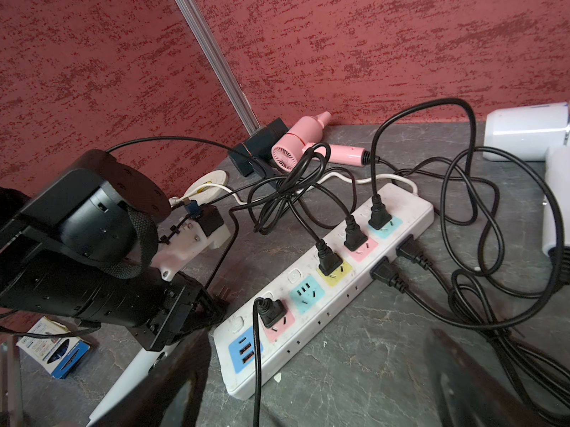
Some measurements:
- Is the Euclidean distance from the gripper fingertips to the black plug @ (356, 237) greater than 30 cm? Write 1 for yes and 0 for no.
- 0
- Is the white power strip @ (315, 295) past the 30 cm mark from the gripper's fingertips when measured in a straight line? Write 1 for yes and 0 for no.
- 0
